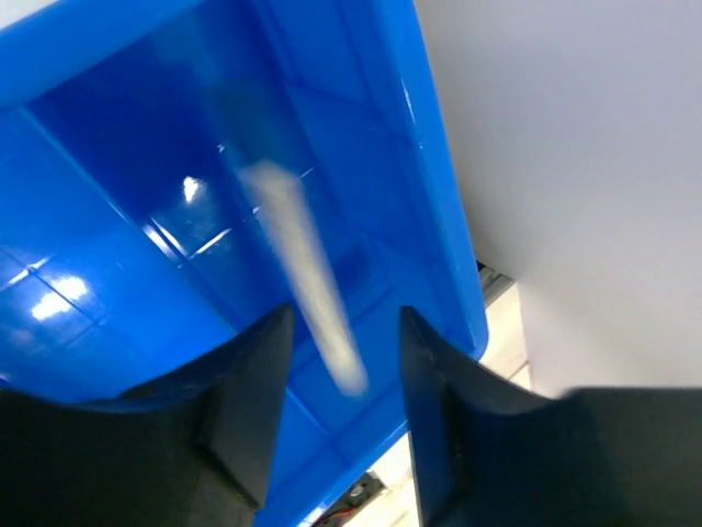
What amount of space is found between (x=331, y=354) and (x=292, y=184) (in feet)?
0.282

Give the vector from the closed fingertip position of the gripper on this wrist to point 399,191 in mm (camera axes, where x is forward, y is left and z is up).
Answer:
(15, -21, 45)

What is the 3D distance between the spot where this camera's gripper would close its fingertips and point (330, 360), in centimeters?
8.0

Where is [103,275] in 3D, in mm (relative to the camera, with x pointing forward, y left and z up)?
(173, 104, -6)

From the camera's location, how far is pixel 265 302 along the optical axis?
22.5 centimetres

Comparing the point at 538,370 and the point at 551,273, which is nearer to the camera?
the point at 551,273

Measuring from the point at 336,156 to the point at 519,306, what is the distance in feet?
0.858

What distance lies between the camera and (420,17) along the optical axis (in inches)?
9.70

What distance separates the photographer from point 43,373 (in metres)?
0.176

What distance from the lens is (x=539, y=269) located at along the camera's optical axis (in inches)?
12.79

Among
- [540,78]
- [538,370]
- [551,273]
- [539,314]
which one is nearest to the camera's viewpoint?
[540,78]

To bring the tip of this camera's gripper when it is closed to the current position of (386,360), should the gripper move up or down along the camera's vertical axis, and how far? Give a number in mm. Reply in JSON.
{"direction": "down", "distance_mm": 33}

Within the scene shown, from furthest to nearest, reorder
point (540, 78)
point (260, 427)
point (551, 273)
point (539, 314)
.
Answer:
point (539, 314) > point (551, 273) > point (540, 78) > point (260, 427)

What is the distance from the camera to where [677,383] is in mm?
286

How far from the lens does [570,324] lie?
1.114ft

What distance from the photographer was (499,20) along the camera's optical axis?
0.212 metres

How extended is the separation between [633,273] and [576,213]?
0.049 m

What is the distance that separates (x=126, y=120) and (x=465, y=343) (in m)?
0.174

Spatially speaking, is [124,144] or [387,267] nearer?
[124,144]

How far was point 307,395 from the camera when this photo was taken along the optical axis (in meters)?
0.221

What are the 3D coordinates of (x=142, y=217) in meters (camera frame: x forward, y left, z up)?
(0.172, 0.088, 0.017)

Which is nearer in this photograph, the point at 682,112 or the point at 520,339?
the point at 682,112

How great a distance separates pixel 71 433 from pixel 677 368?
0.334 meters

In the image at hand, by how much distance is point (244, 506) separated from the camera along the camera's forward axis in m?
0.094

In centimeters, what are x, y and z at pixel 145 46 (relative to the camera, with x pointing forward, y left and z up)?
(14.9, 7.5, 7.5)

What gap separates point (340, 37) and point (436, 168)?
5.0 cm

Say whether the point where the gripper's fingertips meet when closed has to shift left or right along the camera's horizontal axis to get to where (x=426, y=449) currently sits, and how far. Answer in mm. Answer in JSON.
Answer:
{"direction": "right", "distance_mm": 20}
